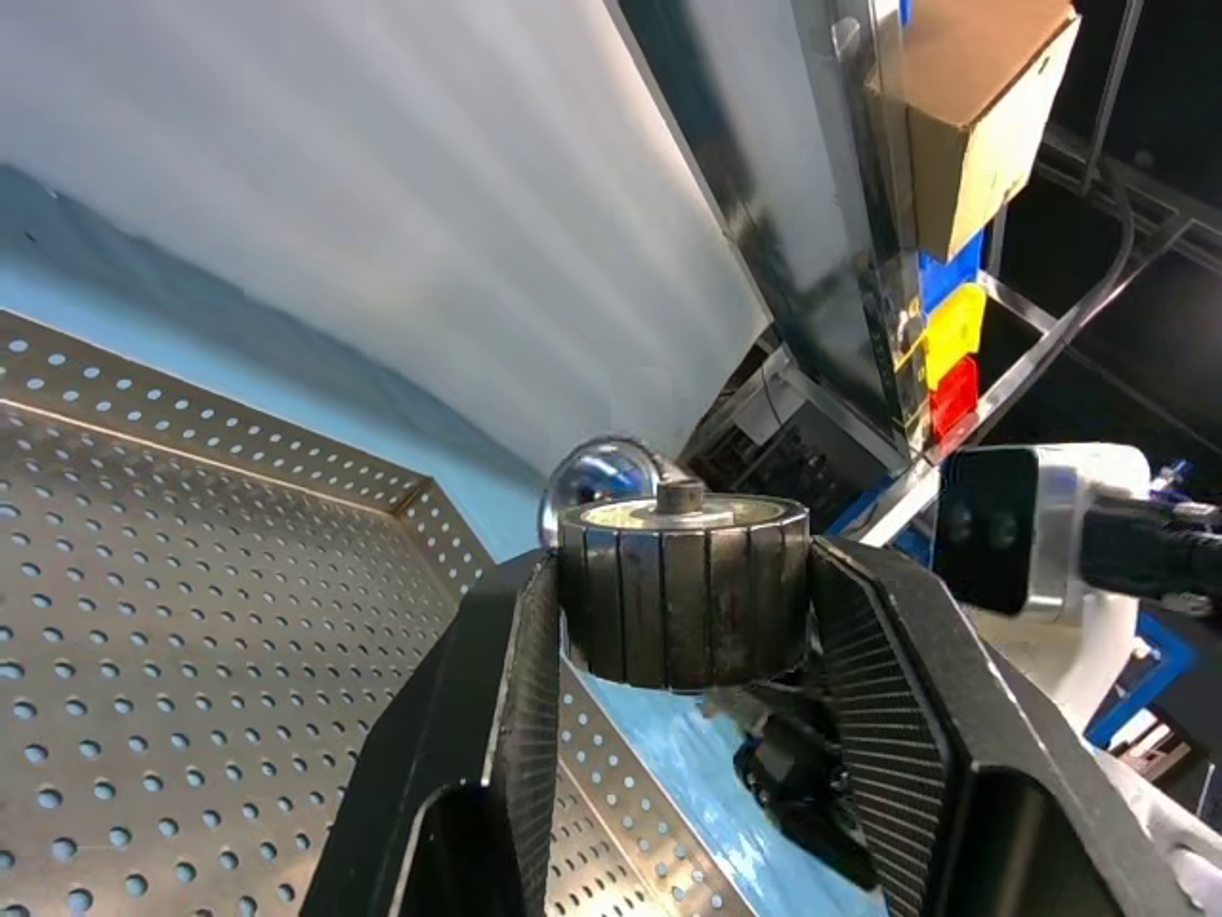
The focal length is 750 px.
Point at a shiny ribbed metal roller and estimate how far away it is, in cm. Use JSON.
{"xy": [684, 577], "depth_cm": 9.2}
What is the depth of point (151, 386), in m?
0.343
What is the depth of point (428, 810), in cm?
5.9
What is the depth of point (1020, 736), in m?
0.060
